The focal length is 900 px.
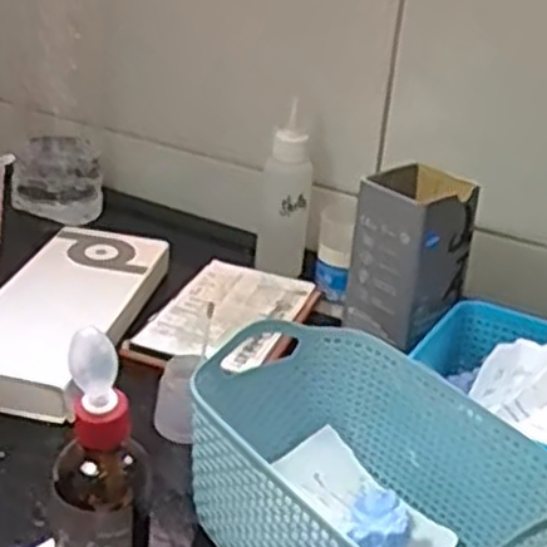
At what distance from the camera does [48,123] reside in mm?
868

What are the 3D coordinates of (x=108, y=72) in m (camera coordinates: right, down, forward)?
(-0.162, -0.198, 0.876)

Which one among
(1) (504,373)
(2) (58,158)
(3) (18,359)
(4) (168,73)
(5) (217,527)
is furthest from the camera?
(4) (168,73)

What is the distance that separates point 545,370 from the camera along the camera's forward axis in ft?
1.690

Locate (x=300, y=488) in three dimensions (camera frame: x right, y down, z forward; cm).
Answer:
(1.4, 11.6, 49.0)

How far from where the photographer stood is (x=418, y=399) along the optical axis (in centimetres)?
47.4

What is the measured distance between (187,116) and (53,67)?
0.606 ft

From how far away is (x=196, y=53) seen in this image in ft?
3.024

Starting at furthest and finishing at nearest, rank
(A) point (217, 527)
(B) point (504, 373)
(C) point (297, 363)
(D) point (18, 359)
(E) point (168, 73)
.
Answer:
(E) point (168, 73)
(D) point (18, 359)
(B) point (504, 373)
(C) point (297, 363)
(A) point (217, 527)

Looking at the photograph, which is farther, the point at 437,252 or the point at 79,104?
the point at 79,104

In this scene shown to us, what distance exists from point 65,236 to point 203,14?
12.33 inches

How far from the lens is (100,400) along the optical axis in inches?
14.77

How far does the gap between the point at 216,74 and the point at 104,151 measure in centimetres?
14.8

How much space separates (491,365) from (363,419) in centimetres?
10.0

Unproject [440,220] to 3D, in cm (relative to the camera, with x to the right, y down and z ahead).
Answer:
(9.9, -3.2, 54.3)

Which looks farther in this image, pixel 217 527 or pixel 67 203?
pixel 67 203

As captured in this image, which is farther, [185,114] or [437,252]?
[185,114]

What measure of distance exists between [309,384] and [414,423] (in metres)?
0.059

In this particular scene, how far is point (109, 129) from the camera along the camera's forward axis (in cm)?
90.8

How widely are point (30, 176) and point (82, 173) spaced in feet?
0.202

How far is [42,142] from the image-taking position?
87.4 cm

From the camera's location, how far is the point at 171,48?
35.48 inches

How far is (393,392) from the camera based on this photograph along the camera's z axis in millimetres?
483
